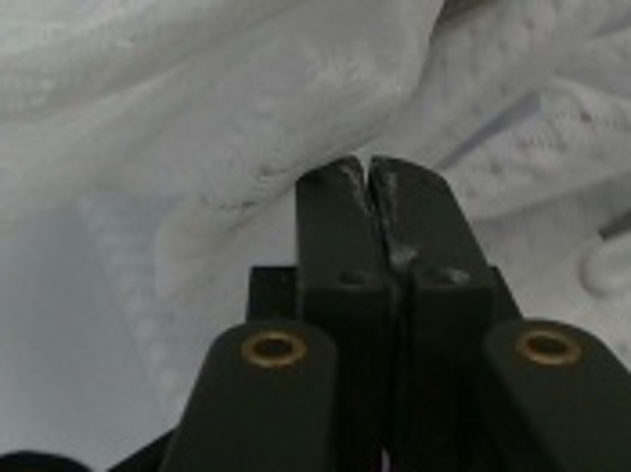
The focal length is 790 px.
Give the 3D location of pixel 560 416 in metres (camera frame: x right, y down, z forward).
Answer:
(0.021, 0.015, 0.066)

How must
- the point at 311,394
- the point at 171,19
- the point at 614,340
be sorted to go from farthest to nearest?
the point at 614,340
the point at 171,19
the point at 311,394

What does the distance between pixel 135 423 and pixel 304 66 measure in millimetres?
95

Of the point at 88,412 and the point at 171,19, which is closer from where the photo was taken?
the point at 171,19

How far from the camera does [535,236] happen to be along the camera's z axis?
16.2 centimetres

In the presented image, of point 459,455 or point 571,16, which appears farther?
point 571,16

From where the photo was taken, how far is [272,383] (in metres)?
0.071

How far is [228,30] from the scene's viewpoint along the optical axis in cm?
12.7

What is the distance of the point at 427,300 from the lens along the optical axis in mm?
81

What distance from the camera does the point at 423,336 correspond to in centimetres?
8.2

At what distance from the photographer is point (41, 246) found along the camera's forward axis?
0.202 meters

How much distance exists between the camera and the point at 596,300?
0.157 meters

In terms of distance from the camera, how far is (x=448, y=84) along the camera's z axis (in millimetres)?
143

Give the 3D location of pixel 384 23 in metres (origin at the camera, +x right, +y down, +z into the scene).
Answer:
(0.011, -0.034, 0.125)

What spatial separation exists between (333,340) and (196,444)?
0.061ft

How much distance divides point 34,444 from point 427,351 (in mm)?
128

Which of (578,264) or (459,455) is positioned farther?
(578,264)

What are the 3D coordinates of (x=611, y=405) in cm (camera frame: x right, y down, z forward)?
(2.5, 1.5, 6.8)

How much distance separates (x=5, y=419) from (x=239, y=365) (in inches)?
5.19

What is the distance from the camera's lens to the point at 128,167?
0.487ft

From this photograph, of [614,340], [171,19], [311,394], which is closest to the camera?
[311,394]

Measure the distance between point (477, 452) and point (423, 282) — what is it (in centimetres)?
1.8

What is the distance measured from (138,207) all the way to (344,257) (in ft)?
0.391
